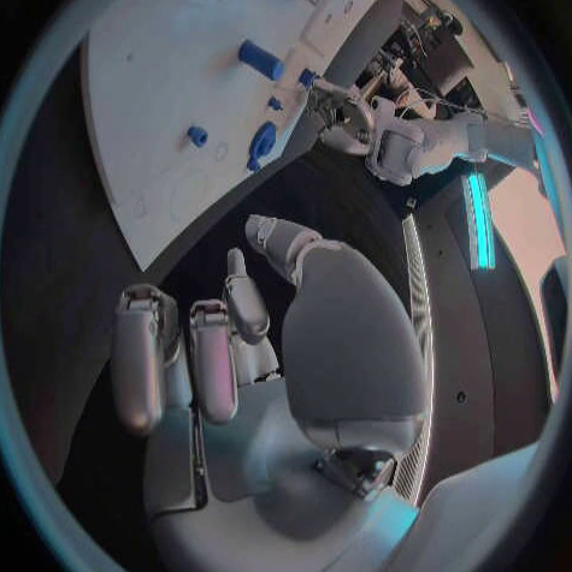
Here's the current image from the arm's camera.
Between the spot at pixel x=201, y=155 and the spot at pixel x=278, y=189, the one that lies farther from the camera is the spot at pixel x=278, y=189.
The direct distance between the spot at pixel x=391, y=196 and the spot at pixel x=278, y=189 works out to 233 centimeters.
From the lens, the spot at pixel x=372, y=210 is about 174 centimeters away.
